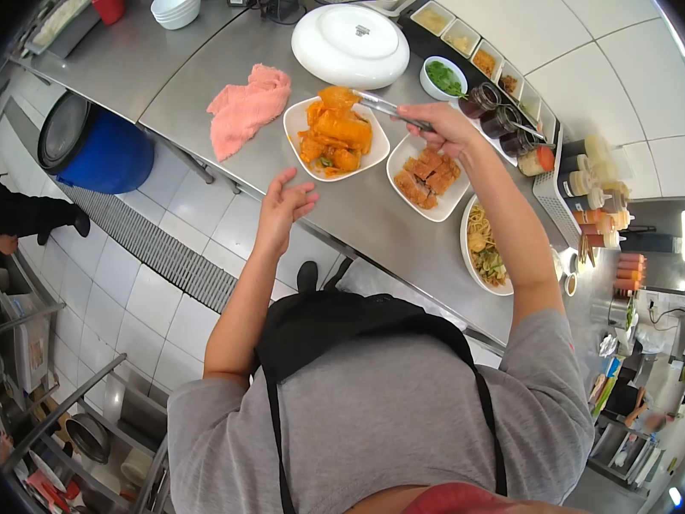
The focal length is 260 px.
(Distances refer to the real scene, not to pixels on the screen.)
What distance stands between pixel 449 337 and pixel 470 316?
0.304m

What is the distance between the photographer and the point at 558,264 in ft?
1.575

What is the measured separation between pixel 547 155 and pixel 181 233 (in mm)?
1446

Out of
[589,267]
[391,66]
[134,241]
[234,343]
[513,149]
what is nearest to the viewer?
[234,343]

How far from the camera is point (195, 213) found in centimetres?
112.1

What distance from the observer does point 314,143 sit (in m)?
0.376

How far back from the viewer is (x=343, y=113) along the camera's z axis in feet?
1.060

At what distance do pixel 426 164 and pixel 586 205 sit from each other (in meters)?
0.467

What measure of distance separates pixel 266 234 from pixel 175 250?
1.068 meters

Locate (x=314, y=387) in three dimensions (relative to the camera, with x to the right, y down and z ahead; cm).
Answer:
(-2.5, 11.1, 20.6)

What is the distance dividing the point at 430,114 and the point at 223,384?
42.0cm

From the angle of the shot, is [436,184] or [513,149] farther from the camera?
[513,149]

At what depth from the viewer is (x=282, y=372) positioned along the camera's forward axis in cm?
21.9

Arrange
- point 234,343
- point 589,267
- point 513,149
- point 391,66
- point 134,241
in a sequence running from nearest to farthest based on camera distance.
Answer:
1. point 234,343
2. point 391,66
3. point 513,149
4. point 589,267
5. point 134,241

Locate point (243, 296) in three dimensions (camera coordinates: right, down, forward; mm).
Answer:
(-132, 52, 332)

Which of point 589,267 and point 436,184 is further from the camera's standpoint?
point 589,267

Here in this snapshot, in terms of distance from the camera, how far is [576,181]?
401mm

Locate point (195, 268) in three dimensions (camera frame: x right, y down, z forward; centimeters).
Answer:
(-72.1, 5.2, 115.2)

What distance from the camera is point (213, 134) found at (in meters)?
0.363

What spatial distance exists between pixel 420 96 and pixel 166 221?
123.0 centimetres

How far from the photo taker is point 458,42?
1.439ft

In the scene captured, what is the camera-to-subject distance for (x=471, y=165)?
0.301 meters

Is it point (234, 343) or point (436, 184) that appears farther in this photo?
point (436, 184)
